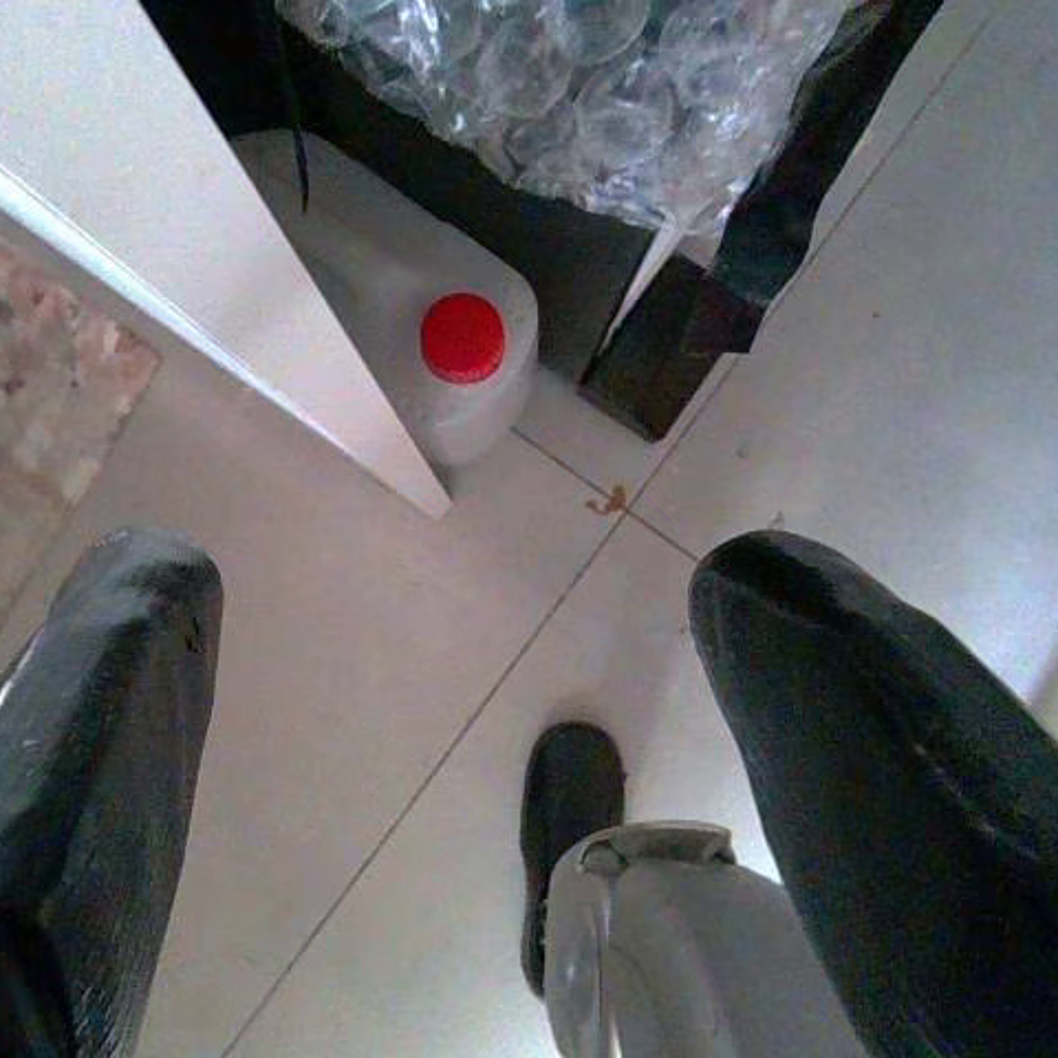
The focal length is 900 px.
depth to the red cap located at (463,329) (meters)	0.445
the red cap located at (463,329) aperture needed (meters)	0.041
